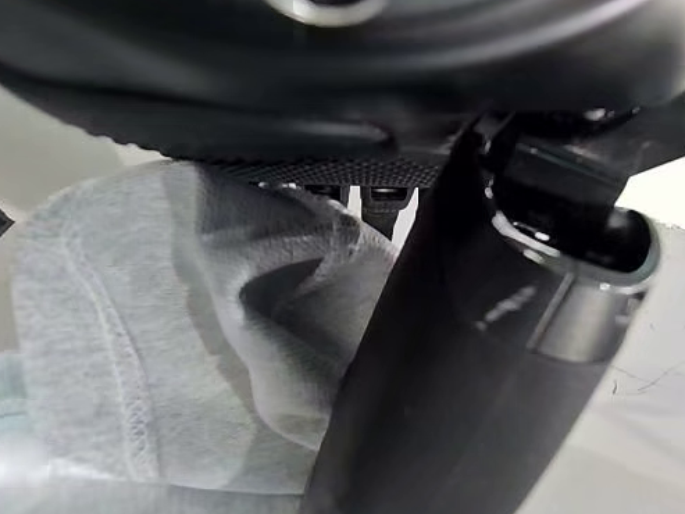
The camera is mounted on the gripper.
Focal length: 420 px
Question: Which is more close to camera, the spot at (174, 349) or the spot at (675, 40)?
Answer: spot at (675, 40)

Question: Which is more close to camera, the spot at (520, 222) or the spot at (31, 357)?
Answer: spot at (520, 222)

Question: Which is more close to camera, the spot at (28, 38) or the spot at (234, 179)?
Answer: spot at (28, 38)

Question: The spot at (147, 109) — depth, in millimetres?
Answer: 64

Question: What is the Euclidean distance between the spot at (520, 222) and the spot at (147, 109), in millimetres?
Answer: 58

